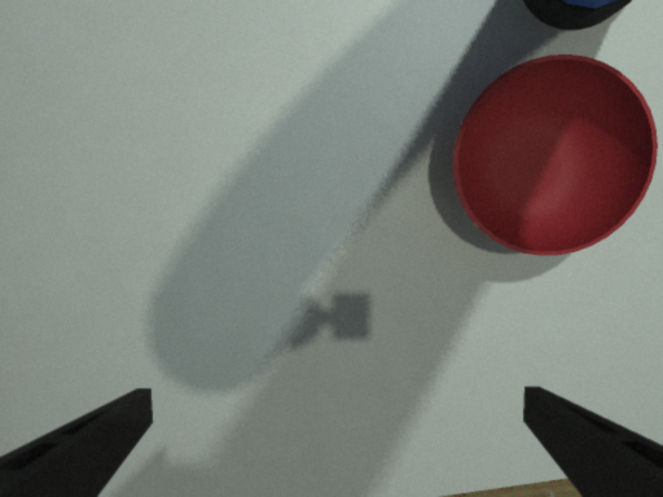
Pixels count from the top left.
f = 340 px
In this picture, how far from the camera is the surface at 583,331? Don't use digits.
Answer: two hundred ninety-one millimetres
In this picture, how far from the camera is the bowl at 554,154? Don't use digits.
Answer: two hundred seventy millimetres
In this picture, how far from the camera is the surface at 609,196? Don't use digits.
Answer: two hundred fifty-three millimetres
In this picture, how far from the camera is the surface at 477,350? Don't use digits.
Answer: two hundred ninety-eight millimetres
In this picture, how far from the camera is the surface at 547,281? Don't use digits.
Answer: two hundred eighty-seven millimetres
